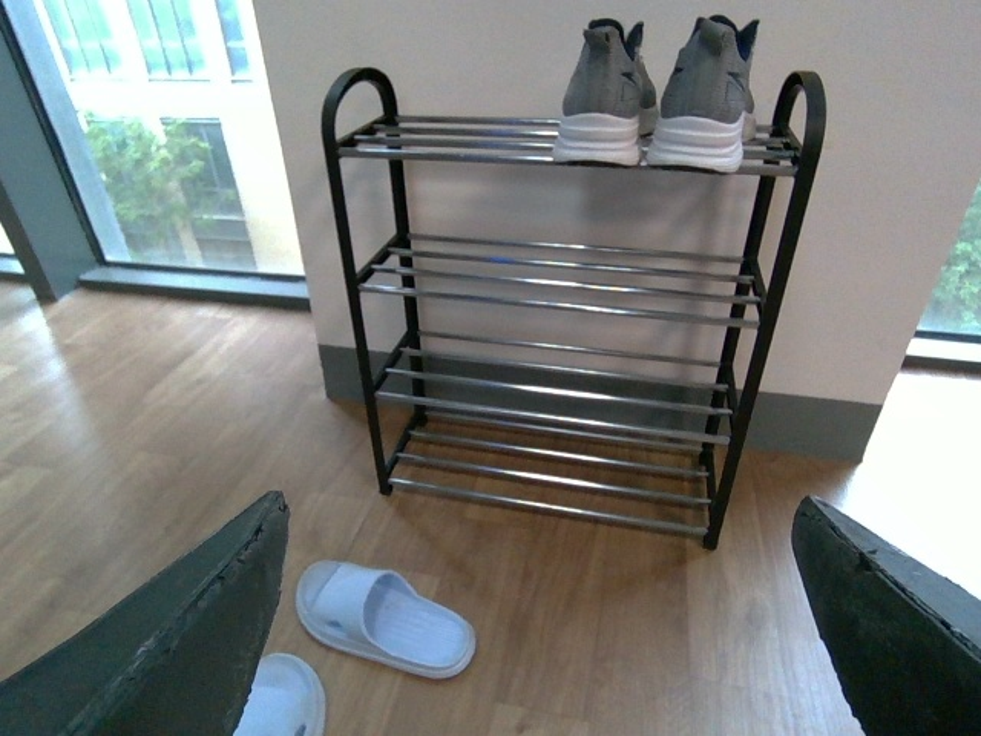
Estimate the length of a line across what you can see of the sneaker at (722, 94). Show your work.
Real span ≈ 7.7 cm
Opposite edges: (667, 87), (752, 99)
Apparent span = √((752 − 667)² + (99 − 87)²) = 86 px
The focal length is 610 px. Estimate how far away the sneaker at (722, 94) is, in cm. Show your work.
Depth = focal length × real span / apparent span = 610 × 7.7 / 86 = 54.6 cm
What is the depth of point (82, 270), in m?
1.605
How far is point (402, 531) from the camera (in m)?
0.886
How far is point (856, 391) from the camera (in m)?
0.915
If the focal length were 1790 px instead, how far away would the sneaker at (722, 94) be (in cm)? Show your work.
Depth = focal length × real span / apparent span = 1790 × 7.7 / 86 = 160.3 cm
